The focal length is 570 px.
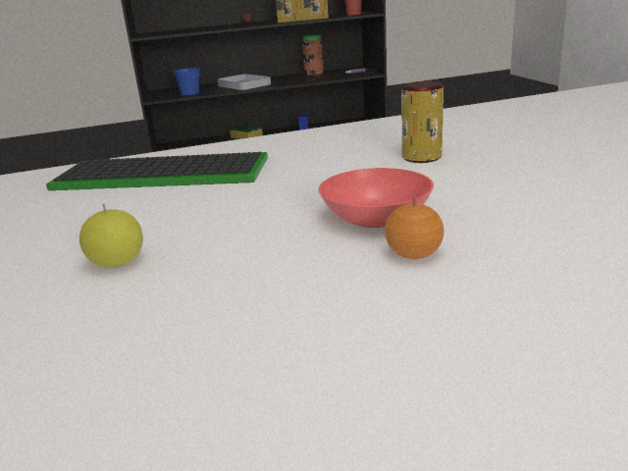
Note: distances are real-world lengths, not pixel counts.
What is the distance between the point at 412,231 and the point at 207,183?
1.409 feet

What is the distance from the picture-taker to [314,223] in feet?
2.423

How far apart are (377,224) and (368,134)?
47.6cm

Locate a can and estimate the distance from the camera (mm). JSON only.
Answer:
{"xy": [422, 121], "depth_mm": 903}

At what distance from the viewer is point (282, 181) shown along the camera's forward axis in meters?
0.905

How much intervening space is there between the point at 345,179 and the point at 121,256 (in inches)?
12.42

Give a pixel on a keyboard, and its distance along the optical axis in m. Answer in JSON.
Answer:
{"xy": [161, 172], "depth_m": 0.939}

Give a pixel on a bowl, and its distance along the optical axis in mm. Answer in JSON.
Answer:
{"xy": [373, 193], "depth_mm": 781}

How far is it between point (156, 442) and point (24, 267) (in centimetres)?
38.4

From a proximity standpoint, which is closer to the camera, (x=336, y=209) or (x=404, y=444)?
(x=404, y=444)

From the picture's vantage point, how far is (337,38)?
7.243 ft

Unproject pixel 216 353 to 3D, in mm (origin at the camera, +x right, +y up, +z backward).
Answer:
(-85, -103, -491)

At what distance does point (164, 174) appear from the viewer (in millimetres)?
928

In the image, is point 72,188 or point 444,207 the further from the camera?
point 72,188

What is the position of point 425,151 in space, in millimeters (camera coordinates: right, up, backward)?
(180, 136, -923)

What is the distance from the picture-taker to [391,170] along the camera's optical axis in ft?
2.560

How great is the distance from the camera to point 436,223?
1.969 feet

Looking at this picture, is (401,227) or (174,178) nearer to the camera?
(401,227)

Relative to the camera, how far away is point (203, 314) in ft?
1.808

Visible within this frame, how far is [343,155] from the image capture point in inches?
39.69
